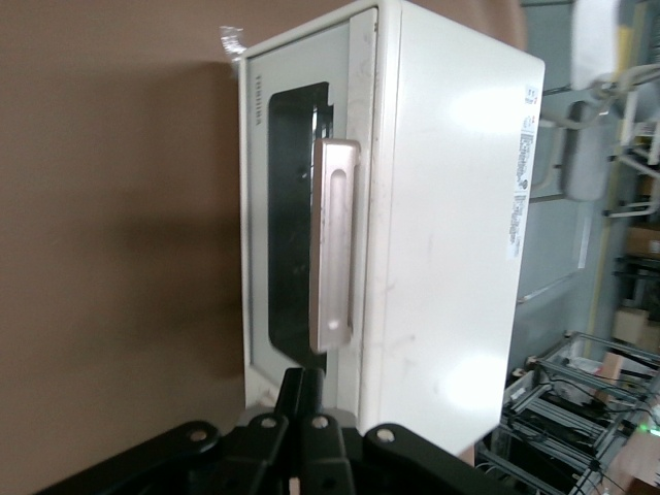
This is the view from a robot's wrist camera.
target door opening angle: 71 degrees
Question: The silver bar handle at (334, 241) vs the surface at (189, 202): is the first one farther from the camera? (Y/N)
Answer: N

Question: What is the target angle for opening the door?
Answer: The target door opening angle is 71 degrees.

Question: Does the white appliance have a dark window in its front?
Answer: Yes, there is a dark window in the front of the appliance.

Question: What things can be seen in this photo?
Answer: A white oven-like appliance with a handle, a brown surface, a black gripper, a metal frame with cables, chairs and some cardboard boxes are in view.

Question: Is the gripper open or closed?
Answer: The gripper looks closed, with its black fingers together in the middle.

Question: The surface at (447, 141) or the point at (522, 169): which one is nearer the camera?
Answer: surface at (447, 141)

Question: Not the pixel distance, the real one: how far is the cream-white oven at (434, 227) from the silver bar handle at (334, 241), in cm? No need to be exact.
Answer: 8

